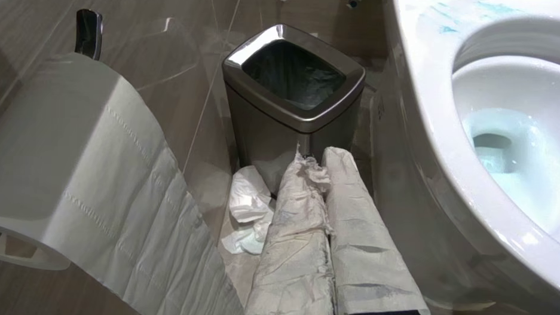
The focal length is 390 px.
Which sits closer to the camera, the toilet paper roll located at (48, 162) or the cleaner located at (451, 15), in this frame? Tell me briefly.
The toilet paper roll, I think.

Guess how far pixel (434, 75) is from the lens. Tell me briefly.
50.1 cm from the camera.

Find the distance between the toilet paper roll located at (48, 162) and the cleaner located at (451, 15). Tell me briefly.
Somewhere around 56.3 cm.

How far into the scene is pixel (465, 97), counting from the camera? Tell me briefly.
I'd estimate 62.0 cm.

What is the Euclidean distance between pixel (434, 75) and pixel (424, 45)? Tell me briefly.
About 5.7 cm.

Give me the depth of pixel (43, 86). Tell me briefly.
Depth: 19.9 cm.

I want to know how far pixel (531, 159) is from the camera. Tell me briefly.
Estimated at 62.5 cm.

